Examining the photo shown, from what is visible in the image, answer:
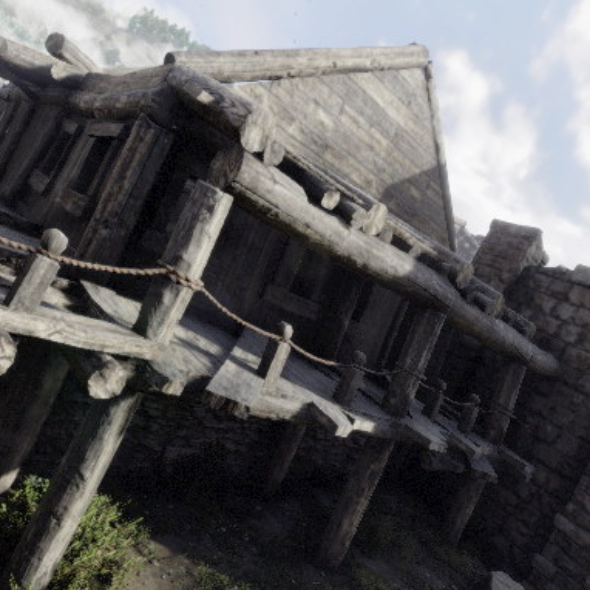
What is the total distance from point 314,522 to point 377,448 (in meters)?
2.47

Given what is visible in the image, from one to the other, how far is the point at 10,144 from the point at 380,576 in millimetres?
11970

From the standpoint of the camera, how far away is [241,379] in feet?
17.7

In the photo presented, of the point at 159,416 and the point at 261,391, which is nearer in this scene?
the point at 261,391

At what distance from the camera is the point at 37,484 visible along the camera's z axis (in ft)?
21.4

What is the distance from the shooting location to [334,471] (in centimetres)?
1141

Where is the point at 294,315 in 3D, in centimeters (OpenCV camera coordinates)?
(-3, 36, 900)

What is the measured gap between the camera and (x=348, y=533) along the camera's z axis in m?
7.83

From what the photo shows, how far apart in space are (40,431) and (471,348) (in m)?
10.8

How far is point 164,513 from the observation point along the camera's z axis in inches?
293

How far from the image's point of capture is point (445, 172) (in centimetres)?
1085

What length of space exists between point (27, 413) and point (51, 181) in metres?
4.35

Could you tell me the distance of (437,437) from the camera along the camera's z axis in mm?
7778

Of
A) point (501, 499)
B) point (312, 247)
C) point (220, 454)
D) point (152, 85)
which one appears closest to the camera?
point (312, 247)

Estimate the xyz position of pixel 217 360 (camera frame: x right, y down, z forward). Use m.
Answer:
(-0.95, 0.78, 5.89)

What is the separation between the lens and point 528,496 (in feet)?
39.5

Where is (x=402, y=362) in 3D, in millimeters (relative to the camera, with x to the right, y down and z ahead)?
(1685, 1053, 7998)

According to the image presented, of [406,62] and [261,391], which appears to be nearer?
[261,391]

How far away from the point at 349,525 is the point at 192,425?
293 cm

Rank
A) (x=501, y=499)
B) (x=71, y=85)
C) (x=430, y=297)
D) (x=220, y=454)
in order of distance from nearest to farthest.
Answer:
(x=430, y=297), (x=220, y=454), (x=71, y=85), (x=501, y=499)

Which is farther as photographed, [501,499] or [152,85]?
[501,499]

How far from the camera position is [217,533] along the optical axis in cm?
760

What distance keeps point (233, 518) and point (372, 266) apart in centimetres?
475
